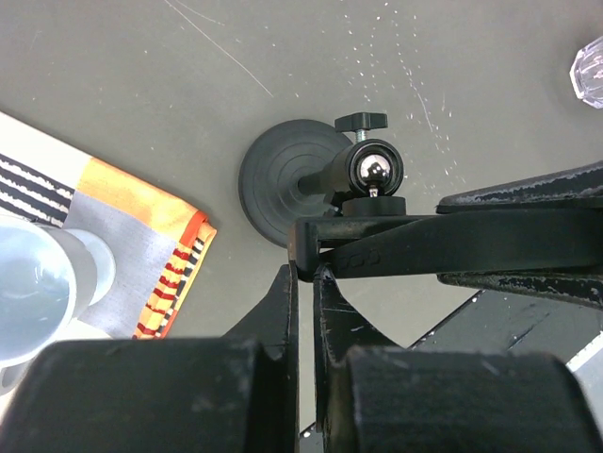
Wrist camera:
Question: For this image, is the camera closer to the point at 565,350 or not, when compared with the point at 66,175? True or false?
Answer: false

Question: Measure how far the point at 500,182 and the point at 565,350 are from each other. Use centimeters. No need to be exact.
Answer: 18 centimeters

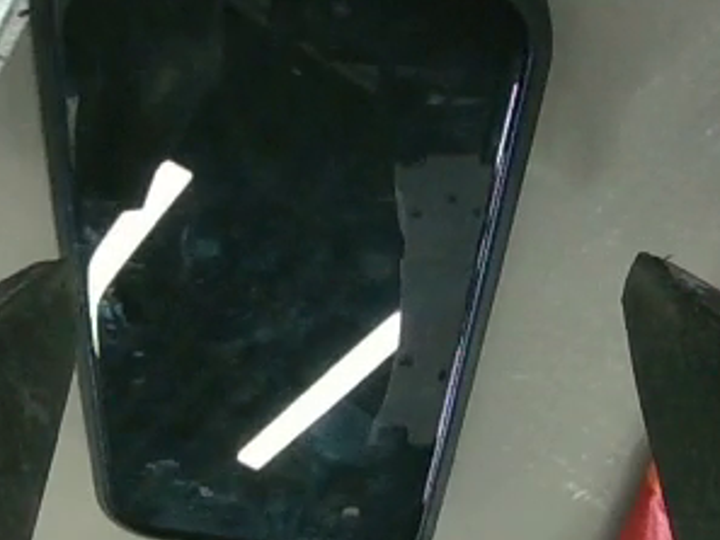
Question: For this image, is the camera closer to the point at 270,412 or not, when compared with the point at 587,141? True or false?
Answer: false

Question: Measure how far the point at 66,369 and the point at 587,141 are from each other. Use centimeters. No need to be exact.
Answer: 9 centimeters

